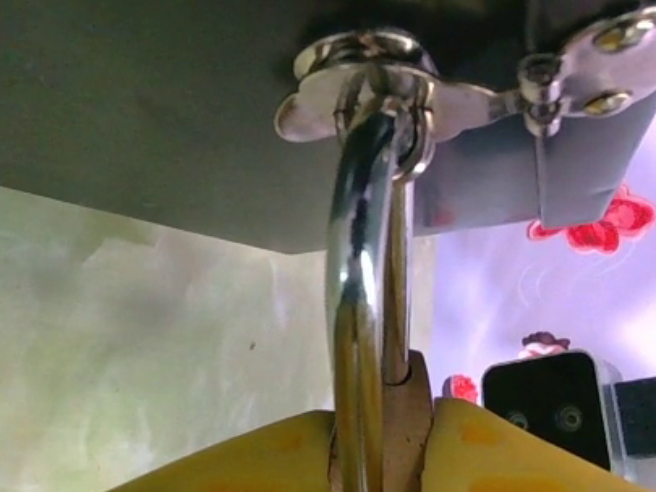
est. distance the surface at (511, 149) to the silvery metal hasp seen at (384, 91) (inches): 1.3
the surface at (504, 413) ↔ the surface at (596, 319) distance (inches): 16.0
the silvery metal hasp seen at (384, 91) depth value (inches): 2.5
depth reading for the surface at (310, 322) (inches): 10.8
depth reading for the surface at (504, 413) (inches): 8.3
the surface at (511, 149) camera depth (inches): 3.5
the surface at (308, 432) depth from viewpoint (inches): 3.3
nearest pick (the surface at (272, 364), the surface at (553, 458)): surface at (553, 458)
